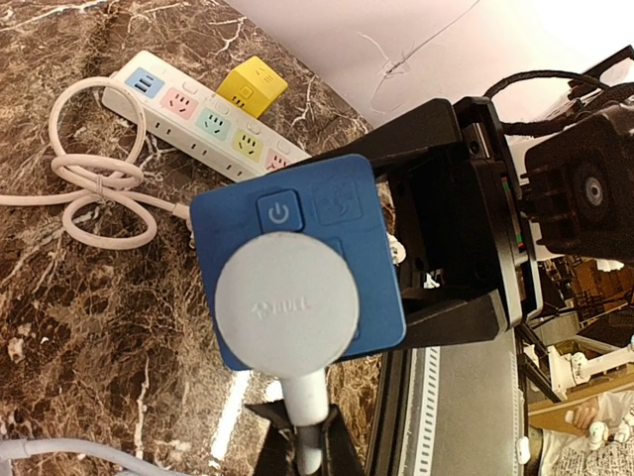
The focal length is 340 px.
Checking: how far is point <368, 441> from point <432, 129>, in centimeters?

32 centimeters

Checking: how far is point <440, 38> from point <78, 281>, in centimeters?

69 centimeters

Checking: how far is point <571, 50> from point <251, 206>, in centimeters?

78 centimeters

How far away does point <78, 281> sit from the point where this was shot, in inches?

8 inches

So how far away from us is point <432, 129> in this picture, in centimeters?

12 centimeters

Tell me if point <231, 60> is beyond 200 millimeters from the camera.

Yes

